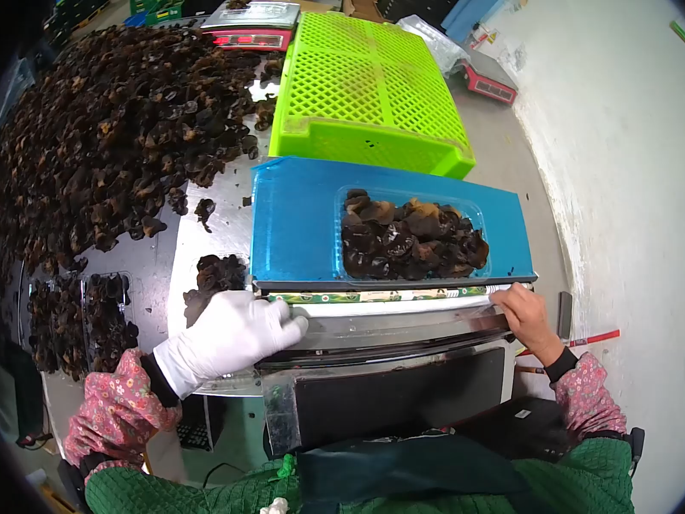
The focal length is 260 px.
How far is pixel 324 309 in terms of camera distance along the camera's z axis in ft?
1.026

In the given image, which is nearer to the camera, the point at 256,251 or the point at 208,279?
the point at 256,251

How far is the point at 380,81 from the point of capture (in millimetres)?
441

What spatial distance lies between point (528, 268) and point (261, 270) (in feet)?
1.533

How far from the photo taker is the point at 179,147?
1.456 ft

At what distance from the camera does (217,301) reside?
235 mm

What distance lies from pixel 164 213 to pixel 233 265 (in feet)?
0.672

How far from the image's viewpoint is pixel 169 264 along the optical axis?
0.419m

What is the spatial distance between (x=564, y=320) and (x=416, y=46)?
3.234 ft

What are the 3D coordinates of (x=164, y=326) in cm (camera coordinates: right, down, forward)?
(-33.0, 12.6, 39.2)

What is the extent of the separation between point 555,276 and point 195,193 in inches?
42.51

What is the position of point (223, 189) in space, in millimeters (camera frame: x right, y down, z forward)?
(-247, -138, 492)

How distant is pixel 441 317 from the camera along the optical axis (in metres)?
0.367

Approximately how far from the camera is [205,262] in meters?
0.421

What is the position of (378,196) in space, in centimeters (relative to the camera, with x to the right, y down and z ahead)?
(4.7, -8.1, 34.3)

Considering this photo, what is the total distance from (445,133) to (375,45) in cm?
30.2

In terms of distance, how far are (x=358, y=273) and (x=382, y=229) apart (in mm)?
61

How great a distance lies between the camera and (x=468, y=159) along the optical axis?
0.436 m

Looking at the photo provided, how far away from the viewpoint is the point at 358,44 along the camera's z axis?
0.471 meters
